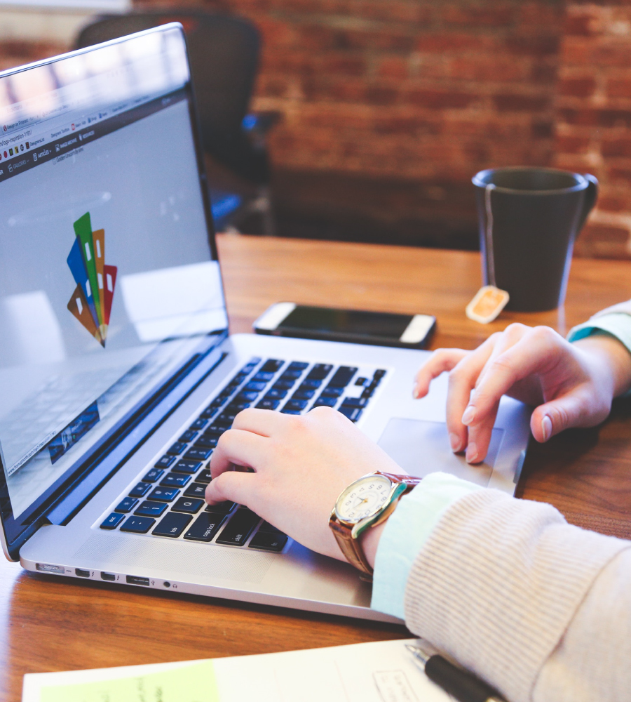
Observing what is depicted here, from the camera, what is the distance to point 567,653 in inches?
15.0

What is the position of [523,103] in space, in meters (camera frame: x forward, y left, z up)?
(2.54, -0.74, 0.88)

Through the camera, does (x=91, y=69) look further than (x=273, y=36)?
No

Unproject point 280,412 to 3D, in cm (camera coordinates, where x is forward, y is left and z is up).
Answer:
(61, 3, -5)

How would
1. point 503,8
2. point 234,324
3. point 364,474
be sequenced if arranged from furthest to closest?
point 503,8
point 234,324
point 364,474

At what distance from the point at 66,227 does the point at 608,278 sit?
746mm

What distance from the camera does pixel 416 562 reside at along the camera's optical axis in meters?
0.43

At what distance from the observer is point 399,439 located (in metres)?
0.63

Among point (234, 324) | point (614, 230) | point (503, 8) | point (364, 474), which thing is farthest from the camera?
point (503, 8)

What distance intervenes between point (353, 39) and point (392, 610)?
8.45ft

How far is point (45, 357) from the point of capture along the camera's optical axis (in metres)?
0.54

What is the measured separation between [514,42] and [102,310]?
2.29 m

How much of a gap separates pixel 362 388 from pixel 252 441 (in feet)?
0.65

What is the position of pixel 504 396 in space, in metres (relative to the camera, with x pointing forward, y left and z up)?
(0.69, -0.18, -0.04)

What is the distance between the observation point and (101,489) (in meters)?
0.56

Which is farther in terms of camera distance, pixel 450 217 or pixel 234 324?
pixel 450 217

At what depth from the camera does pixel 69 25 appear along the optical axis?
3.08 m

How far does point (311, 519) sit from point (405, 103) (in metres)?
2.47

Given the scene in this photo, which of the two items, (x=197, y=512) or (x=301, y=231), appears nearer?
(x=197, y=512)

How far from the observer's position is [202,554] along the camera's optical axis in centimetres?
49

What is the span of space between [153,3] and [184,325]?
2568mm

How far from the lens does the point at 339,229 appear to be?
268 centimetres

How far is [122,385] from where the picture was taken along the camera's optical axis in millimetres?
639
